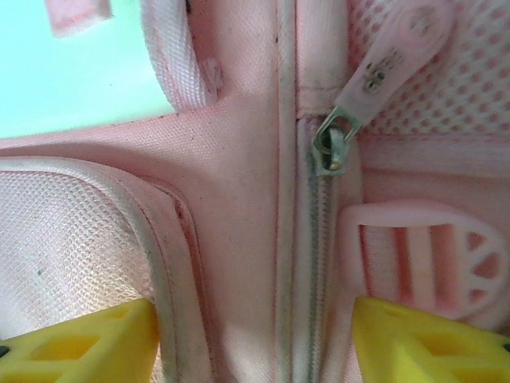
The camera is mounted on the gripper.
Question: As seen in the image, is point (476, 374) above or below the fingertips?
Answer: Point (476, 374) appears below the fingertips in the image.

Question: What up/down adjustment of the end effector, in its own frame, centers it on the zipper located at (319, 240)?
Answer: It's 25mm up.

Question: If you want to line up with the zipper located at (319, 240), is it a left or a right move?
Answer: Right.

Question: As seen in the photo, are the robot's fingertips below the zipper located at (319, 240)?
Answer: Yes.

